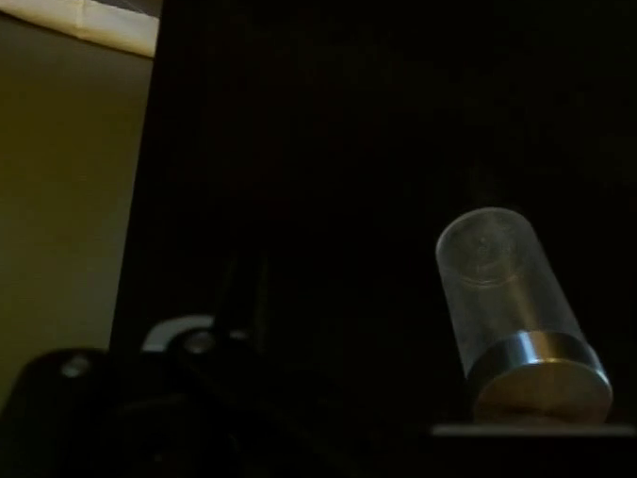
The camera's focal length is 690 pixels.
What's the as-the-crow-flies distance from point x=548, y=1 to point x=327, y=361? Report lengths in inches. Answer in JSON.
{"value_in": 7.4}
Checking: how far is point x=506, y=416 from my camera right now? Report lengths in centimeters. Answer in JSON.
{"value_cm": 22.7}
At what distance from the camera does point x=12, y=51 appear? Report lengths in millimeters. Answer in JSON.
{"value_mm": 818}
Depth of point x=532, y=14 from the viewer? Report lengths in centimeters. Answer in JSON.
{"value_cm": 24.1}
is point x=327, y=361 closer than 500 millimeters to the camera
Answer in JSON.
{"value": true}
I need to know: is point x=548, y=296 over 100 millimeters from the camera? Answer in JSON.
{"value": true}
